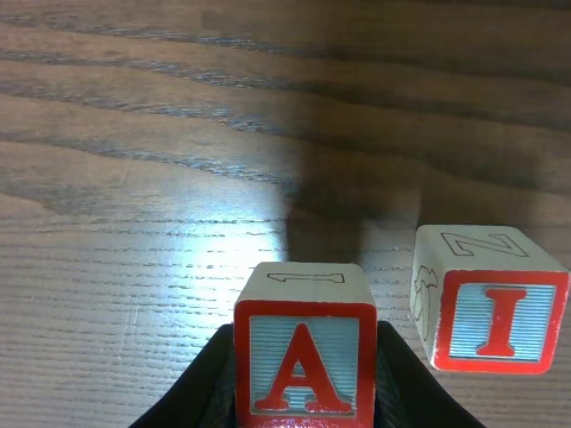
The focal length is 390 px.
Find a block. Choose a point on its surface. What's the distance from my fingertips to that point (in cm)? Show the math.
Where the fingertips would meet: pixel (297, 353), depth ≈ 9.5 cm
Block: pixel (488, 283), depth ≈ 9.1 cm
Ahead = object depth − fingertip depth = 9.1 − 9.5 = -0.4 cm
Right of the fingertips ≈ 4.5 cm
Down from the fingertips ≈ -1.8 cm
Straight-line distance = √(ahead² + right² + down²) = √((-0.4)² + 4.5² + (-1.8)²) = 4.9 cm
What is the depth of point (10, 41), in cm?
11.2
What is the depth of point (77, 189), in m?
0.125
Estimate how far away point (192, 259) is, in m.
0.130
